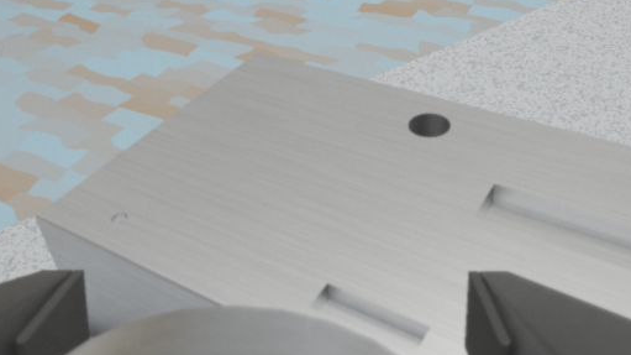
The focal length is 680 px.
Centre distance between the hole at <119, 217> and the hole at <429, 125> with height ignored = 9.3 cm
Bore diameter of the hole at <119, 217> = 0.4 cm
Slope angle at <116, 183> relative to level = 0°
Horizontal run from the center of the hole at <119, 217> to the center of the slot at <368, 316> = 7.5 cm
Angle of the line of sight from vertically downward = 51°
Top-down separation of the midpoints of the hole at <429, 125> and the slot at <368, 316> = 7.5 cm
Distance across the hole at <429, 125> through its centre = 1.3 cm
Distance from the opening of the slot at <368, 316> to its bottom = 0.5 cm
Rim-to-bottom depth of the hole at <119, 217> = 0.3 cm
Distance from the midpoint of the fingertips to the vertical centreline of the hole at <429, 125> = 9.3 cm
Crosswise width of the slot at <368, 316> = 0.8 cm
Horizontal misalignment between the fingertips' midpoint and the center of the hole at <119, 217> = 7.0 cm
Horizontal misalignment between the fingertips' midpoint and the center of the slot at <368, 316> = 2.1 cm
